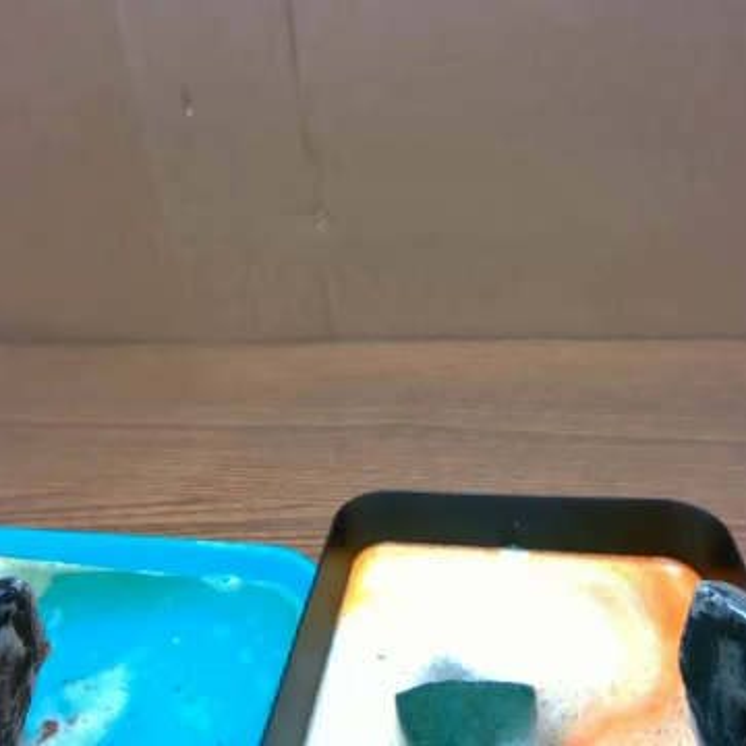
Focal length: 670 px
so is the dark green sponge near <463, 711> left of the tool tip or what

no

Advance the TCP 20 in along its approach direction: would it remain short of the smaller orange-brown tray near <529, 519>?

no

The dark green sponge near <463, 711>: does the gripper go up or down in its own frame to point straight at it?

down

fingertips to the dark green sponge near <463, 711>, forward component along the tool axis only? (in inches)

4.0 in

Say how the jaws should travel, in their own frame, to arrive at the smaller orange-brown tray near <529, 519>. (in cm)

right by 8.8 cm, down by 14.4 cm, forward by 21.5 cm

